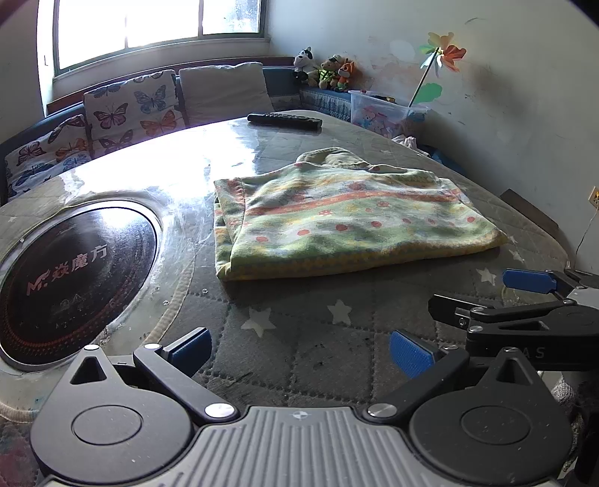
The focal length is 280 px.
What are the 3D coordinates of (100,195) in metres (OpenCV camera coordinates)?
(-0.293, -0.099, 0.318)

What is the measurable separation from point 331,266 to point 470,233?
7.14 inches

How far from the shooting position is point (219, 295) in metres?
0.20

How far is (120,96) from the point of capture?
1157mm

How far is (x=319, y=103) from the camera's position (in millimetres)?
1782

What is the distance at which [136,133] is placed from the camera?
1.30 metres

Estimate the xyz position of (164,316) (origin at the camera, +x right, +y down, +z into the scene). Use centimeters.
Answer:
(-10.1, 3.9, 18.5)

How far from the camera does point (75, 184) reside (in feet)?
1.13

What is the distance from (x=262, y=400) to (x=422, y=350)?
9.8 centimetres

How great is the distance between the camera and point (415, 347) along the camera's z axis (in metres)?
0.10

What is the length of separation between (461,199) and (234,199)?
0.968ft

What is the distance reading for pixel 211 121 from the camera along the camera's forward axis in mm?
1556

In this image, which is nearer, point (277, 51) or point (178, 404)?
point (178, 404)

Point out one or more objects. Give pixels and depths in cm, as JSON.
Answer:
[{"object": "round cooktop", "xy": [75, 277], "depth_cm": 20.4}]

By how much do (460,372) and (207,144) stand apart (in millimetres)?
506

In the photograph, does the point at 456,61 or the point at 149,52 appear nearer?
the point at 456,61

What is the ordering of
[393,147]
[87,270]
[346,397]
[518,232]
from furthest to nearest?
[393,147]
[518,232]
[87,270]
[346,397]

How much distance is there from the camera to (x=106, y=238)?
0.25 m
